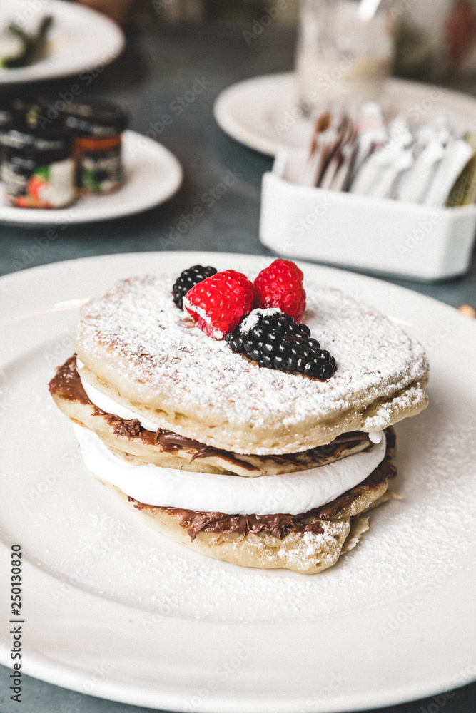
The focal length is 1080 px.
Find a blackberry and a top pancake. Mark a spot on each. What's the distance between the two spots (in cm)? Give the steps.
Blackberry: pixel (280, 344), depth ≈ 33.7 cm
Top pancake: pixel (244, 388), depth ≈ 33.1 cm
Difference in the image plane ≈ 1.8 cm
Depth difference = 33.7 − 33.1 = 0.6 cm
Distance = √(difference in the image plane² + depth difference²) = √(1.8² + 0.6²) = 1.9 cm
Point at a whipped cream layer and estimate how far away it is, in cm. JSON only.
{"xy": [227, 485], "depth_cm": 33.9}
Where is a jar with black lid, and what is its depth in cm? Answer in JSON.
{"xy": [97, 144], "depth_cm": 54.5}
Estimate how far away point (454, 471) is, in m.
0.378
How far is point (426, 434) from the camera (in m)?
0.398
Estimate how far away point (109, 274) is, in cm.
45.2
